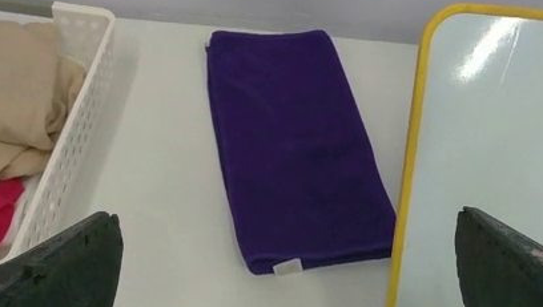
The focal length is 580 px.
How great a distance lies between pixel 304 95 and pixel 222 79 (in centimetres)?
8.9

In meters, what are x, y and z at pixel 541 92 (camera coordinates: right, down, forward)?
(0.173, -0.039, 0.360)

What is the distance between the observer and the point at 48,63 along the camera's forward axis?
0.518 metres

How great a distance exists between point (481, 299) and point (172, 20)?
63.9 cm

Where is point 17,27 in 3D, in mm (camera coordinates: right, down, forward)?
(-240, -120, 552)

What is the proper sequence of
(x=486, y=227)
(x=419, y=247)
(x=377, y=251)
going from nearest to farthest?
(x=486, y=227) → (x=419, y=247) → (x=377, y=251)

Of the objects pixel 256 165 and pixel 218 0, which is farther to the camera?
pixel 218 0

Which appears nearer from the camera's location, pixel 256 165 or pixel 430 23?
pixel 430 23

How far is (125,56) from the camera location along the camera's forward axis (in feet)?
2.144

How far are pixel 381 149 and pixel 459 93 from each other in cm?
24.4

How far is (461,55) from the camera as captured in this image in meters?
0.351

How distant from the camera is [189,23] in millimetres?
713

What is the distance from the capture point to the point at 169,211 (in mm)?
527

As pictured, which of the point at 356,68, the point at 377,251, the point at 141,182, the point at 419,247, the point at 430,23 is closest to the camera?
the point at 430,23

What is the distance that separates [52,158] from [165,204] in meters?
0.117

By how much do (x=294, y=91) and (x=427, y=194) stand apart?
275mm

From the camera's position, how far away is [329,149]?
0.571m

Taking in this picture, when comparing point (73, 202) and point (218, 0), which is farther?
point (218, 0)

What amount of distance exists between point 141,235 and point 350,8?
37.8cm

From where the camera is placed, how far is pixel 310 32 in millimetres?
683

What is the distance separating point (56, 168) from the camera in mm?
465

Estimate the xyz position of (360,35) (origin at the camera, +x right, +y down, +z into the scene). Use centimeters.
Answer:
(11.4, -15.1, 73.0)

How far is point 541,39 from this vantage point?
0.352 metres
